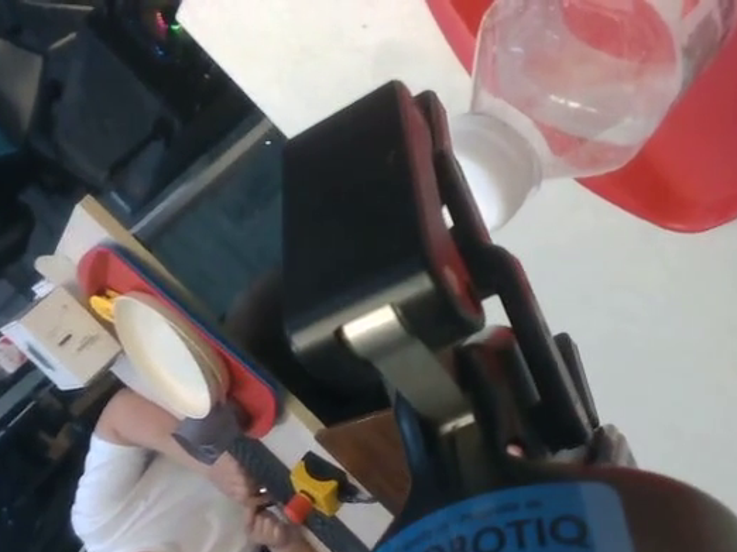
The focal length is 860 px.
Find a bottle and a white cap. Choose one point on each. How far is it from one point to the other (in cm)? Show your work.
Bottle: pixel (579, 78), depth ≈ 26.2 cm
White cap: pixel (500, 165), depth ≈ 24.6 cm
Offset in the image plane ≈ 3.9 cm
Depth offset = 26.2 − 24.6 = 1.6 cm
Straight-line distance = √(offset in the image plane² + depth offset²) = √(3.9² + 1.6²) = 4.2 cm
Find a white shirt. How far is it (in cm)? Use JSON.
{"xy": [140, 501], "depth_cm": 188.9}
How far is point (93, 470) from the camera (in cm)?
184.9
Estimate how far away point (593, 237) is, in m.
0.569
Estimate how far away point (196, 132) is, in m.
1.536
